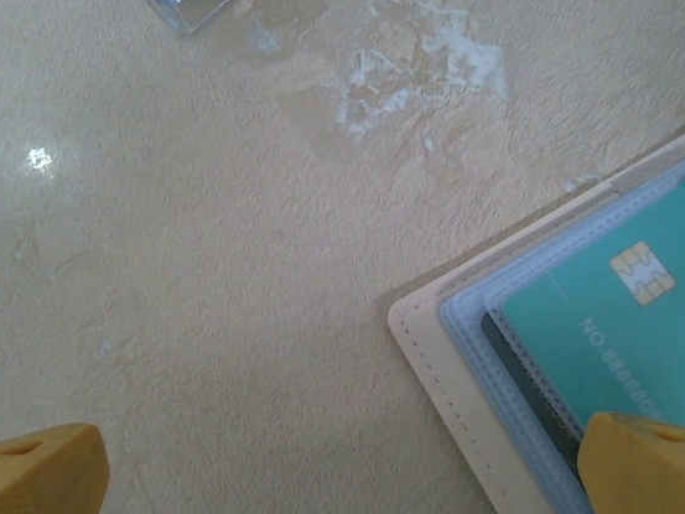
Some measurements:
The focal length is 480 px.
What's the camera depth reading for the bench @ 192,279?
Approximately 120 mm.
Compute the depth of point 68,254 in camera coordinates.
Approximately 125 mm.
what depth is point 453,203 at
Approximately 114 mm.
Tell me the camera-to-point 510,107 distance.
Approximately 114 mm.
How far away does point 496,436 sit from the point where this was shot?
Approximately 107 mm.
